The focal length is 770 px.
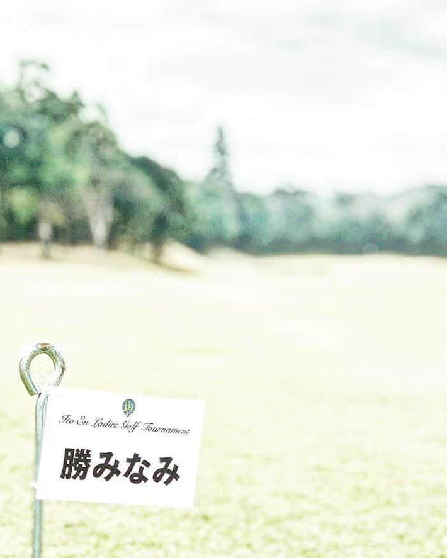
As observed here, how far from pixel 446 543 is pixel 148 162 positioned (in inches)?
1801

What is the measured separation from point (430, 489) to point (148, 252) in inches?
1783

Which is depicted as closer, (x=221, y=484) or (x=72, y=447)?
(x=72, y=447)

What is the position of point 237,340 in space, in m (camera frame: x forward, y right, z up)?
(12.11, 0.22, -0.97)

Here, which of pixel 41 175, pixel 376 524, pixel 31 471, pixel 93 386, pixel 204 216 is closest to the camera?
pixel 376 524

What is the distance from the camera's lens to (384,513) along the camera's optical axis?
4.30 m

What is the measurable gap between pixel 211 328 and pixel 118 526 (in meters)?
9.57

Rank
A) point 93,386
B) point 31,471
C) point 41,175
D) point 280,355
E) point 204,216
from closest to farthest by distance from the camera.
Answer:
point 31,471 < point 93,386 < point 280,355 < point 41,175 < point 204,216

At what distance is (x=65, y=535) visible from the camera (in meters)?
3.87

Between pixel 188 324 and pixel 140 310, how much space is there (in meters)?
2.66

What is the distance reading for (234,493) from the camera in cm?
461

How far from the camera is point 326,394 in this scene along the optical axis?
7.92 meters

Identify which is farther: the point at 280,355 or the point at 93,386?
the point at 280,355

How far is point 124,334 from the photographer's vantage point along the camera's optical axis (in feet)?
40.2

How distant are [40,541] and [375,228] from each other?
74586mm

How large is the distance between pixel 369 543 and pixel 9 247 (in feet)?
131

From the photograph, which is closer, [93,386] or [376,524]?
[376,524]

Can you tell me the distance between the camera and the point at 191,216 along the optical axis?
52.2 meters

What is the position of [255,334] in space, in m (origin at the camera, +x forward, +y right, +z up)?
(13.08, 0.54, -0.94)

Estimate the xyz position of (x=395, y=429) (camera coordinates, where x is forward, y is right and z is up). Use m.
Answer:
(6.37, 1.43, -1.25)

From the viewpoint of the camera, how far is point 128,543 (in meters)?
3.76

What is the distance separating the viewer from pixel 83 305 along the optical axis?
17210 mm

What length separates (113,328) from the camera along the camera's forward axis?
43.2 ft
